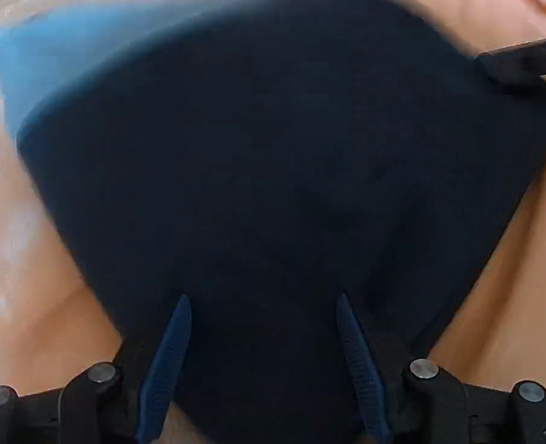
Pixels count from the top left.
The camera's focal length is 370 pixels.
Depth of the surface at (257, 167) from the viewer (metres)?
About 0.14 m.
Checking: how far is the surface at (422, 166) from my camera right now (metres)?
About 0.15 m.
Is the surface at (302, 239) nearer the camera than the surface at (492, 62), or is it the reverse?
The surface at (302, 239).
